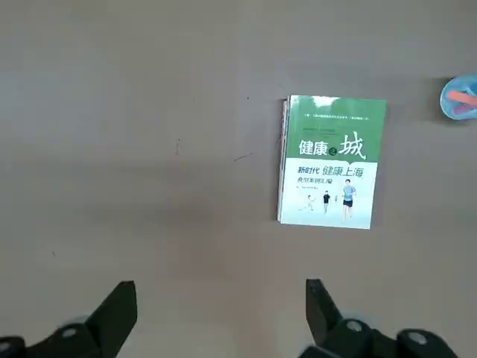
1. Does aligning the hand with the book at (330, 133) involve moving right?
yes
2. how far do I still have to push forward to be even with the book at (330, 133)
[mm] Digits only.
384
3. which way in the cam pic up or down so the jaws face the book at (330, 133)
up
